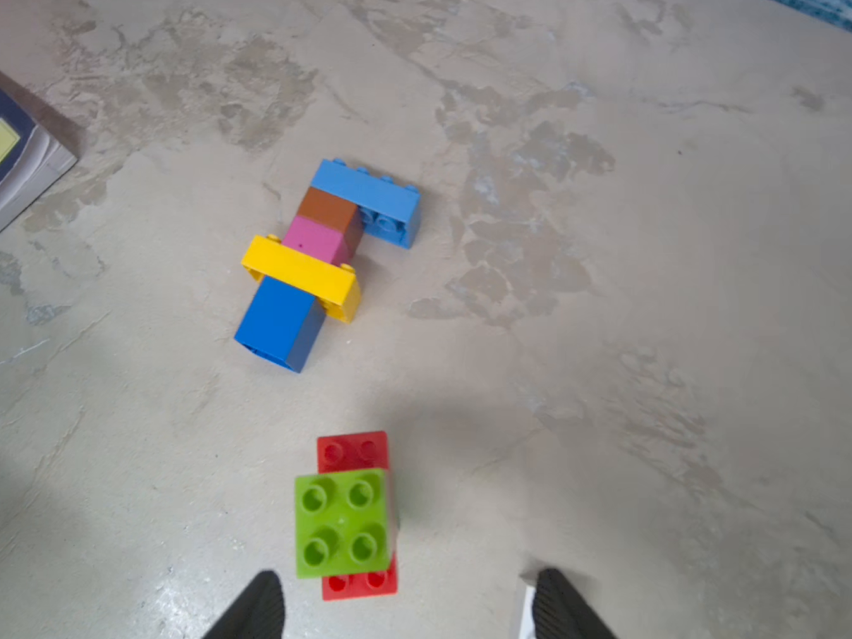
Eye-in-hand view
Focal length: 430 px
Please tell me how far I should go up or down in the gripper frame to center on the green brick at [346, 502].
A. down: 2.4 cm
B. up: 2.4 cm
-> A
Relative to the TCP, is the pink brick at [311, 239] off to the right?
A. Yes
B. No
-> B
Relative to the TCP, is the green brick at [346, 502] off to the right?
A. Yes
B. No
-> B
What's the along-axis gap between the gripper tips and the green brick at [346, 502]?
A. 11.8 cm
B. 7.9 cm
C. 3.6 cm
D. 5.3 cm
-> D
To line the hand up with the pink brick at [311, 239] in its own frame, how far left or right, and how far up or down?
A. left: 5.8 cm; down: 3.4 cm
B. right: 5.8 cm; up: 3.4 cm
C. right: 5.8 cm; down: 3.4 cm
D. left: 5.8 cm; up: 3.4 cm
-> D
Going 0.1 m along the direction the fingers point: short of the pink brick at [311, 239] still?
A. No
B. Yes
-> B
